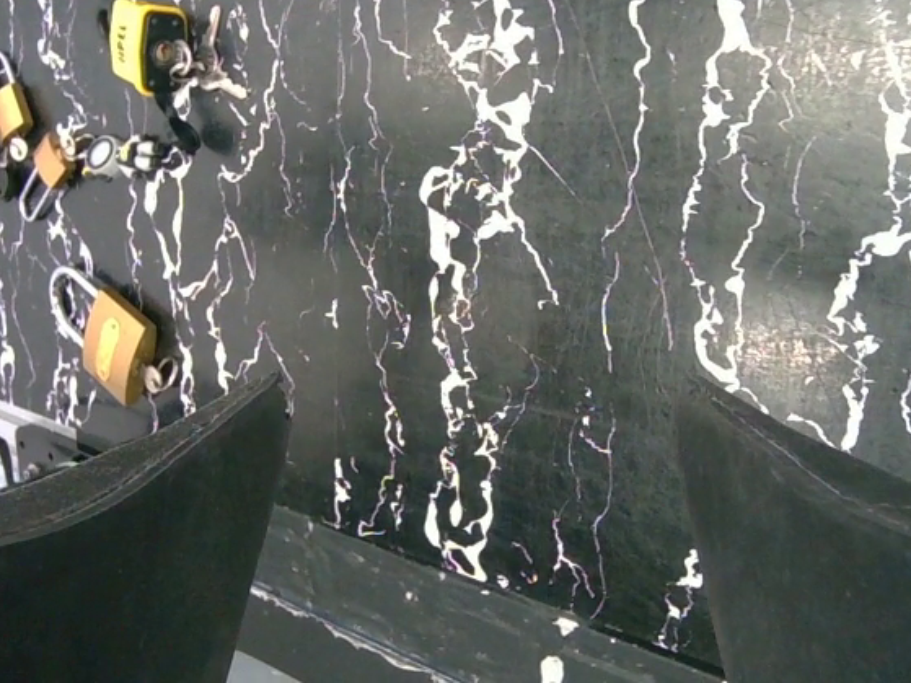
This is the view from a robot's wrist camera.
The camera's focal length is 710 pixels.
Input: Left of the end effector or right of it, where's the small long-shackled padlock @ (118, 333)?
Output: My answer: left.
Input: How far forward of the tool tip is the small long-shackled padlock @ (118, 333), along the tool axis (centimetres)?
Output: Looks like 20.2 cm.
